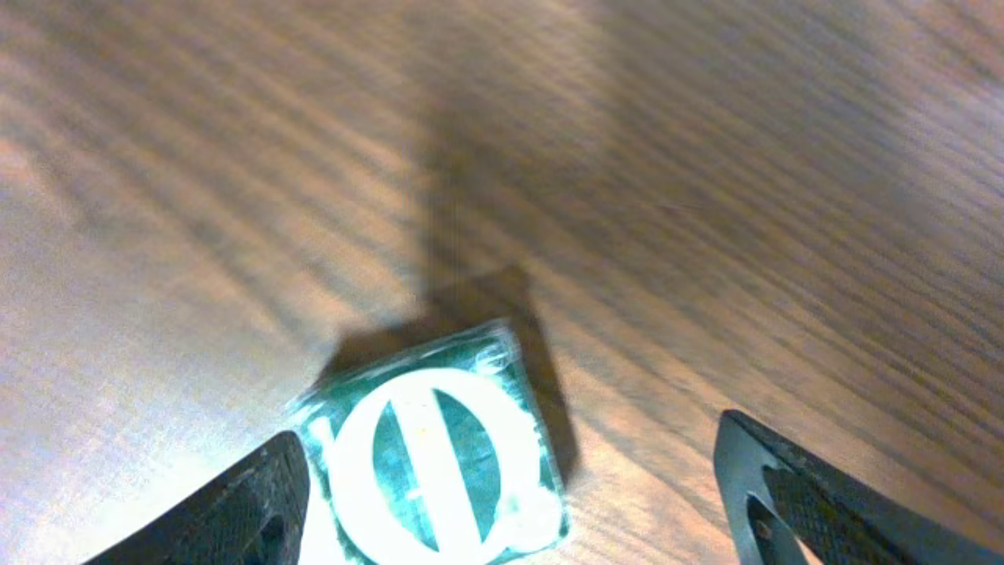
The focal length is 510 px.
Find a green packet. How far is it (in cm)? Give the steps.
Position in the image: (424, 433)
Edges: (325, 499), (543, 427)
Size in the image = √((543 - 325)² + (499 - 427)²) = 230 px
Physical size ≈ 6.0 cm
Depth = focal length · physical size / size in the image = 510 · 6.0 / 230 = 13.3 cm
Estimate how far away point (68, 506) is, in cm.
15.5
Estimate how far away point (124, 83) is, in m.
0.157
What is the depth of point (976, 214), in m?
0.174
